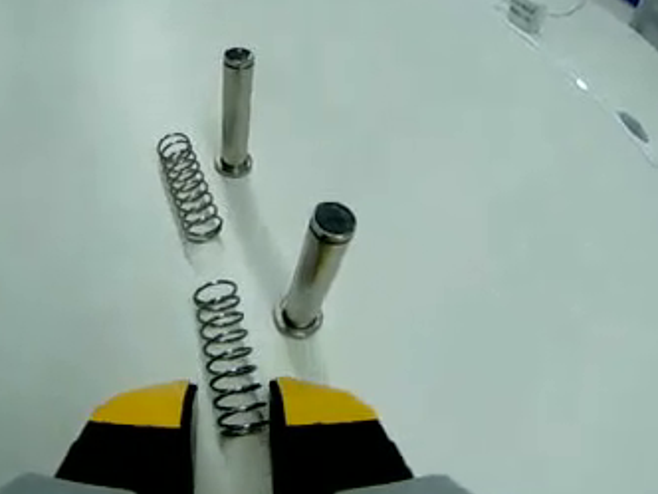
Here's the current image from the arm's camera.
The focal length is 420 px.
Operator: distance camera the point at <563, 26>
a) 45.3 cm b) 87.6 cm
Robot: a
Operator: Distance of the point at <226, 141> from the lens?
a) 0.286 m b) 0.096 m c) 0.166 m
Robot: c
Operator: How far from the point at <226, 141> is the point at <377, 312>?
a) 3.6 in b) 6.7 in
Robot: a
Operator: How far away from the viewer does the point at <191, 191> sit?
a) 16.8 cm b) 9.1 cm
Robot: a
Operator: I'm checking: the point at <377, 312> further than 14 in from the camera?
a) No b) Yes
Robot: a
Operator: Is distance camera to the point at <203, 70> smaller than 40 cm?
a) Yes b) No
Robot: a
